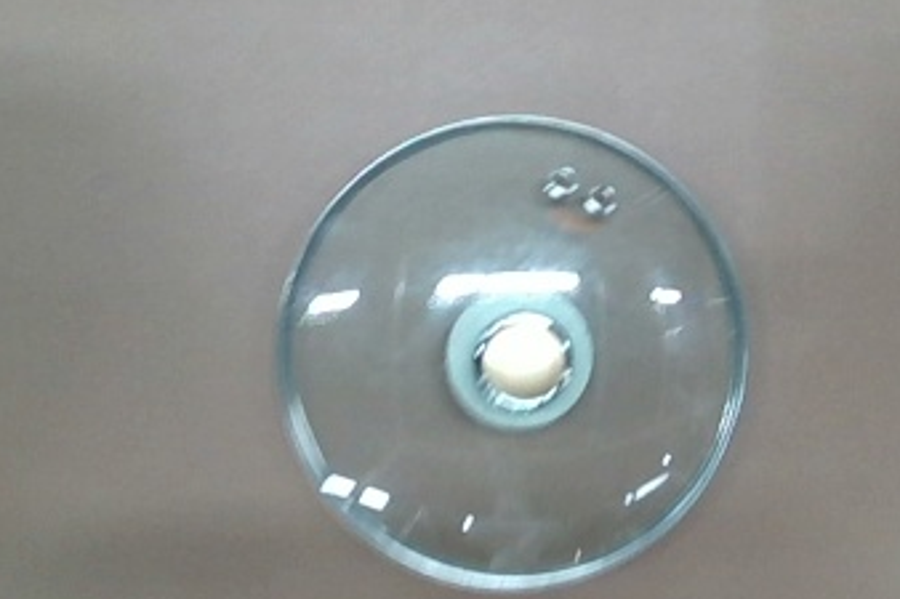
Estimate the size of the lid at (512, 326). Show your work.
Actual size ≈ 24.0 cm
Edges: (512, 118), (512, 587)
Size in the image = 587 − 118 = 469 px
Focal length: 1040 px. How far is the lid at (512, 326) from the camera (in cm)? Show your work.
Depth = focal length × actual size ÷ size in the image = 1040 × 24.0 ÷ 469 = 53.2 cm
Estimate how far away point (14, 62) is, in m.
0.51
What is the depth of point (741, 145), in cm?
53.2
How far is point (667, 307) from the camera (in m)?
0.53
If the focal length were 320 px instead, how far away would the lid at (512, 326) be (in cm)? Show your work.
Depth = focal length × actual size ÷ size in the image = 320 × 24.0 ÷ 469 = 16.4 cm
